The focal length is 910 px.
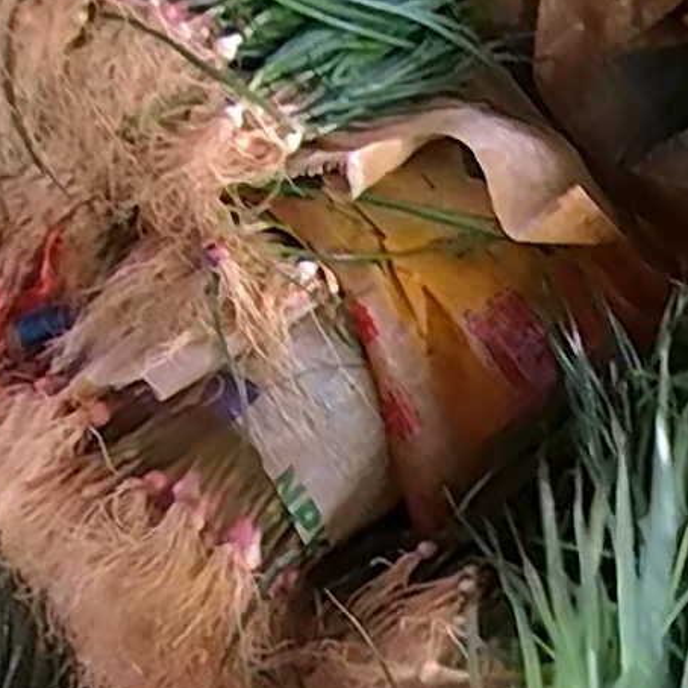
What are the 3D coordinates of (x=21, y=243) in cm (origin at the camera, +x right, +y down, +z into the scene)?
(-26.1, -8.2, 75.1)

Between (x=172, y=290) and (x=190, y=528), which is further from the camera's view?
(x=172, y=290)

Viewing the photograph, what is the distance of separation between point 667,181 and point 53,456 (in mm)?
727

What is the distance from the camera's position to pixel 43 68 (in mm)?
700

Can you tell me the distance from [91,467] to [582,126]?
2.402 feet

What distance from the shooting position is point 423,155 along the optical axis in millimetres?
827

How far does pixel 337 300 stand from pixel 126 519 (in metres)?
0.218

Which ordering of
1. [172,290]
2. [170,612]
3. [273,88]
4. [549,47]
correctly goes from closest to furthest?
[170,612], [172,290], [273,88], [549,47]

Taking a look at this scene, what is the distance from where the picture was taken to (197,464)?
0.589 meters

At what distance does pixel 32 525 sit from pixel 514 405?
1.174ft

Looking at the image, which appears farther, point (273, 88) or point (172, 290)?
point (273, 88)

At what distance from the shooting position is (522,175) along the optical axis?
0.768 m

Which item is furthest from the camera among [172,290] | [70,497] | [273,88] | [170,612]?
[273,88]

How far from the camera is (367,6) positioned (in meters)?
0.900

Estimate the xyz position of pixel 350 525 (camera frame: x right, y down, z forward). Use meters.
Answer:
(0.005, 0.128, 0.643)

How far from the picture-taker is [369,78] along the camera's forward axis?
886 millimetres

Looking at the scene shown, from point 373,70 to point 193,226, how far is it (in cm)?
30.6

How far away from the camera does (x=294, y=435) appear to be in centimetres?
60.9

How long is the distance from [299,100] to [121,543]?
1.410 ft

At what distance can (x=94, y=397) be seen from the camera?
0.624 meters

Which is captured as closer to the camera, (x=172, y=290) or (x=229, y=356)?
(x=229, y=356)

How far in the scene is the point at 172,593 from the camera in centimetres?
55.2

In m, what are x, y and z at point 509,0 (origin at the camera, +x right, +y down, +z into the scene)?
(0.203, -0.419, 1.106)
